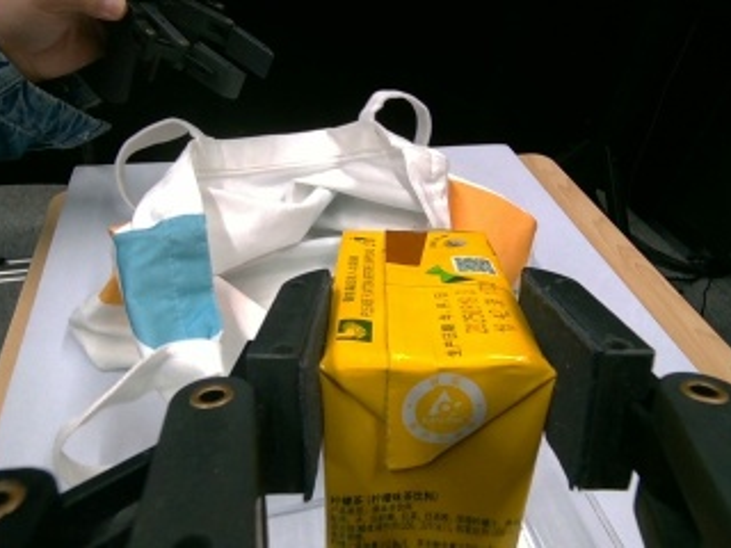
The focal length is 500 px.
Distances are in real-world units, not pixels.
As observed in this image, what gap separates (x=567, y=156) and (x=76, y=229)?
1419 millimetres

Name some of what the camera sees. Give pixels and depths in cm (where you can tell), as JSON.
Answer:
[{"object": "bag", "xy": [277, 195]}, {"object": "carton", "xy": [430, 387], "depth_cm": 7.2}]

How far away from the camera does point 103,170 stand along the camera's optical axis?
1.718ft

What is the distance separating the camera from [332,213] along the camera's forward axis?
45.0 cm

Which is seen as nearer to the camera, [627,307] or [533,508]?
[533,508]

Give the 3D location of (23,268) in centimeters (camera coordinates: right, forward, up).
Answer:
(-88.2, 130.8, 1.5)

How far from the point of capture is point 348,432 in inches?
3.00

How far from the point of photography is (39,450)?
31.4 centimetres

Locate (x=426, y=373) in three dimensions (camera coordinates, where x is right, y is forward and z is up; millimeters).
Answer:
(9, 71, -14)

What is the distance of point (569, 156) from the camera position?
1514 mm

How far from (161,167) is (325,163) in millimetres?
190

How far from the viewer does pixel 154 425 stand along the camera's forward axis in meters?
0.329

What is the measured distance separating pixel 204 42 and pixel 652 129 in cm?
137.9

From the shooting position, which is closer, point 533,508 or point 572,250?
point 533,508

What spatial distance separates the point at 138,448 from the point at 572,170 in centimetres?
152.3

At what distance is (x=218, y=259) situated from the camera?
353 mm

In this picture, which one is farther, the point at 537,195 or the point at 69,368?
the point at 537,195

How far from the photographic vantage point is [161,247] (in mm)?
304
